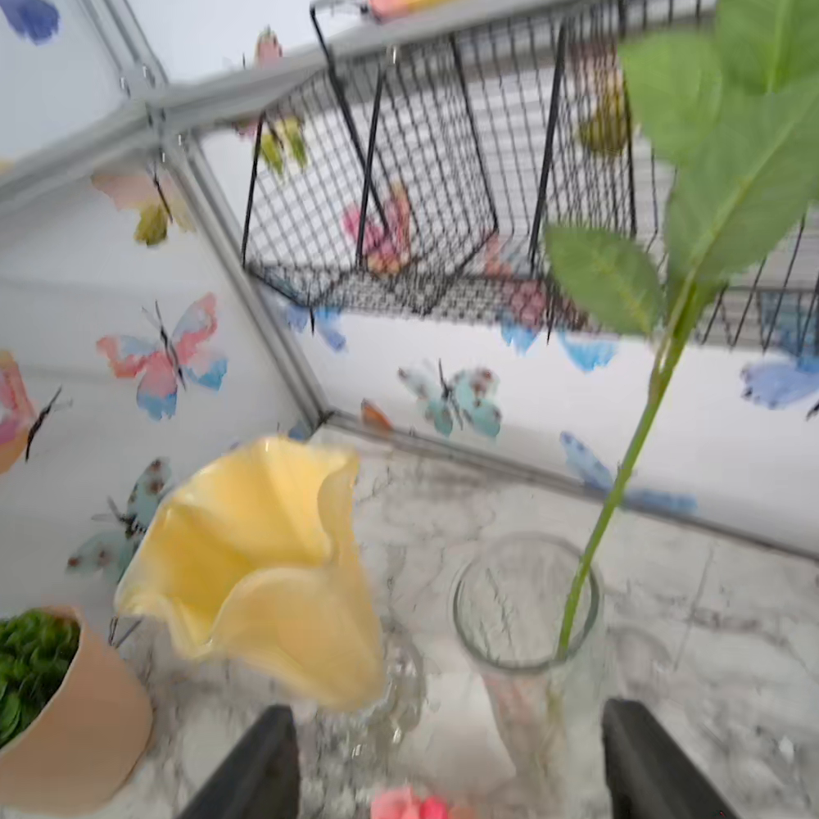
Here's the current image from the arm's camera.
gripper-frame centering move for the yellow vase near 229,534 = left 14.2 cm, down 13.6 cm
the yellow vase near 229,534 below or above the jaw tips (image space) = above
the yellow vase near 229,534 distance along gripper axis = 23.5 cm
